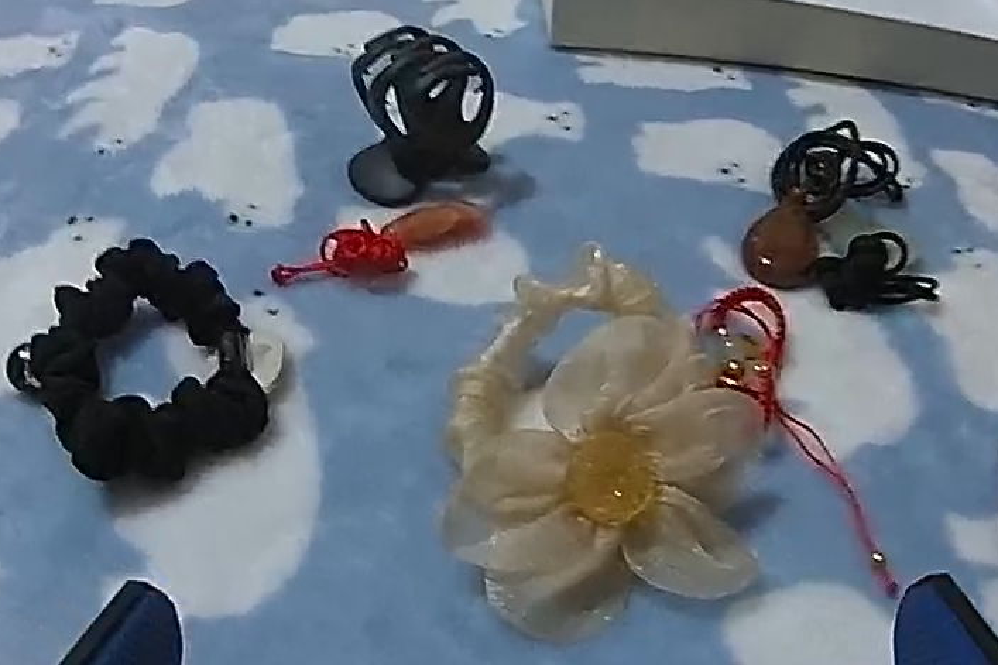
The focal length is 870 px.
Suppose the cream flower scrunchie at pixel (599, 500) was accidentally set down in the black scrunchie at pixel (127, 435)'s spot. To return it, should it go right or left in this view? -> right
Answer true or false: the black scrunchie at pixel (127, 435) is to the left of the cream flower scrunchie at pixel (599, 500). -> true
